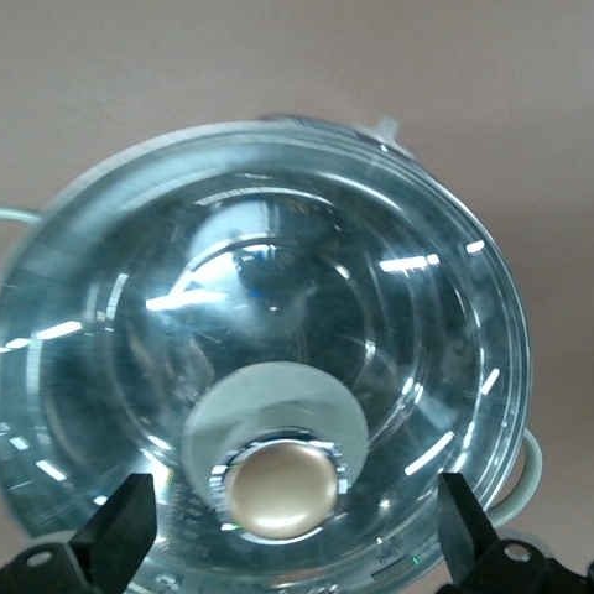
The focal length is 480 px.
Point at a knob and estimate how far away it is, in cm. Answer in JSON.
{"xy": [281, 491], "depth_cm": 16.3}
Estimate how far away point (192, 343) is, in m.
0.261
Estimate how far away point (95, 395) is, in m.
0.237
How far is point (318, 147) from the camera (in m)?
0.206
